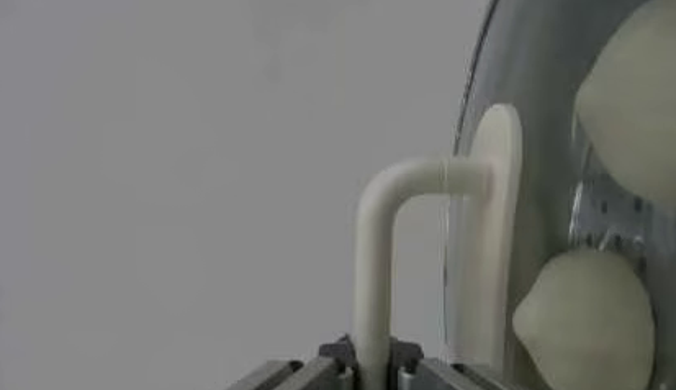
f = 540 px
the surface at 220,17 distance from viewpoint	50.9 cm
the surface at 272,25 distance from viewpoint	50.7 cm
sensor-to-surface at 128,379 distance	52.9 cm
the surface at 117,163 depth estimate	52.0 cm
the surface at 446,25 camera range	51.1 cm
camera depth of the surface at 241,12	50.7 cm
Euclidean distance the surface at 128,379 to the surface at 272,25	37.0 cm
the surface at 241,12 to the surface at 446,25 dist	19.0 cm
